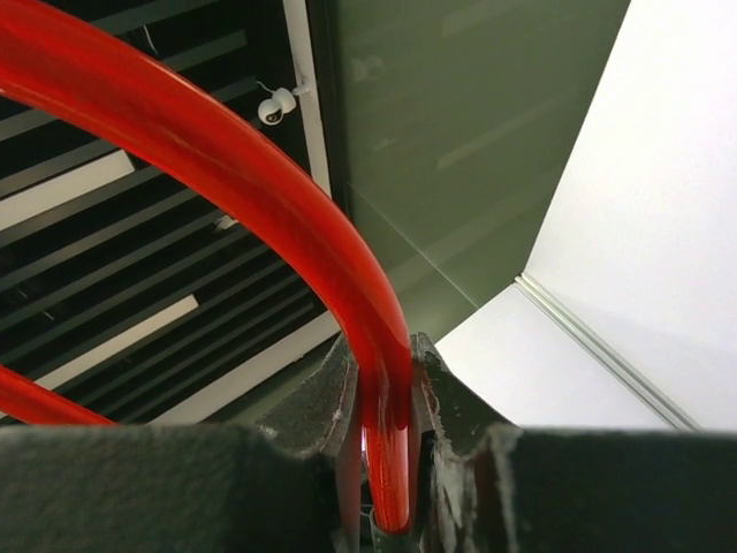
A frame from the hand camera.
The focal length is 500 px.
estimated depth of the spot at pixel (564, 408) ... 97 centimetres
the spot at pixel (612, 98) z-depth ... 72 centimetres
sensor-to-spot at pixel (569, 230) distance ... 94 centimetres
